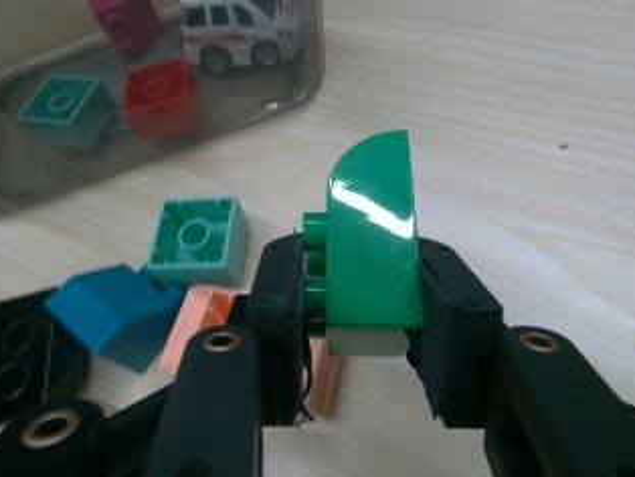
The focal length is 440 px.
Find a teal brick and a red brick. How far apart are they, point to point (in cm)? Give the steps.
Teal brick: at (69, 110), depth ≈ 17.9 cm
Red brick: at (160, 96), depth ≈ 19.1 cm
Gap in the image plane ≈ 3.5 cm
Depth gap = 19.1 − 17.9 = 1.2 cm
Total distance = √(gap in the image plane² + depth gap²) = √(3.5² + 1.2²) = 3.7 cm
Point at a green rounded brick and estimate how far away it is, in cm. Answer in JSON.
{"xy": [375, 247], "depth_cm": 9.2}
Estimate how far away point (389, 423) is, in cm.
14.9
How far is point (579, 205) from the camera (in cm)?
18.0
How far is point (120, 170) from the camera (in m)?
0.22
